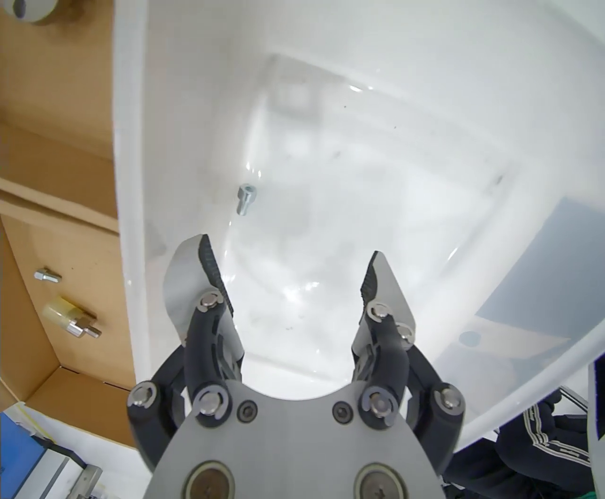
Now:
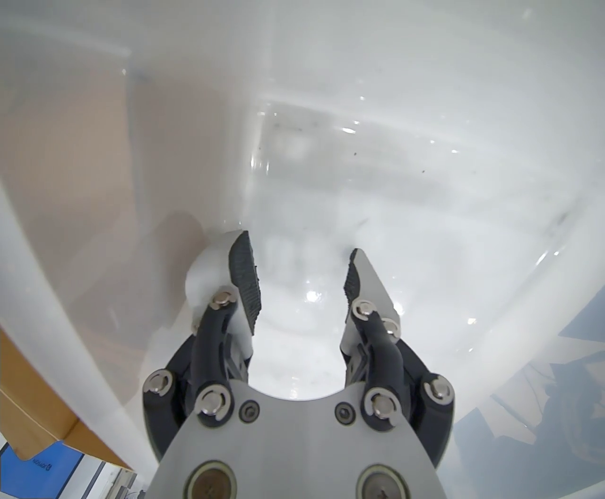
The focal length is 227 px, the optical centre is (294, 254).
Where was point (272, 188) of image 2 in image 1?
[274, 132]
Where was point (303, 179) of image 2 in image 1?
[300, 125]
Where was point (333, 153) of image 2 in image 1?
[327, 104]
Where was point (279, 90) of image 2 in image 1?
[287, 47]
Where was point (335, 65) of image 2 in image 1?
[333, 32]
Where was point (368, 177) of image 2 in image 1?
[354, 127]
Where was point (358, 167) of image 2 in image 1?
[347, 117]
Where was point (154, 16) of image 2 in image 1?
out of view
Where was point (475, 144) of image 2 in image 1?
[437, 104]
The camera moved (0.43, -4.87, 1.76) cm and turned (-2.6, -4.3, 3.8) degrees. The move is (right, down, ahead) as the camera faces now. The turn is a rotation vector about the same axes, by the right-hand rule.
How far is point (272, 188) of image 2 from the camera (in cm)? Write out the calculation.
Match in image 1: (274, 132)
Lens distortion: small
Without the rotation = (274, 132) rotated by (2.6, 4.3, -3.8) degrees = (282, 120)
Parallax in y = 120 − 188 = -68 px
Pixels from centre = 120 − 254 = -134 px
Depth = (focal length × move down − pixels from centre × move ahead) ÷ parallax = (227 × (-4.87) − (-134) × 1.76) ÷ (-68) = (-1105.49 − (-235.84)) ÷ (-68) = -869.65 ÷ (-68) = 12.8 cm
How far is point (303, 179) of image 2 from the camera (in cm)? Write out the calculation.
Match in image 1: (300, 125)
Lens distortion: small
Without the rotation = (300, 125) rotated by (2.6, 4.3, -3.8) degrees = (308, 110)
Parallax in y = 110 − 179 = -69 px
Pixels from centre = 110 − 254 = -144 px
Depth = (focal length × move down − pixels from centre × move ahead) ÷ parallax = (227 × (-4.87) − (-144) × 1.76) ÷ (-69) = (-1105.49 − (-253.44)) ÷ (-69) = -852.05 ÷ (-69) = 12.3 cm
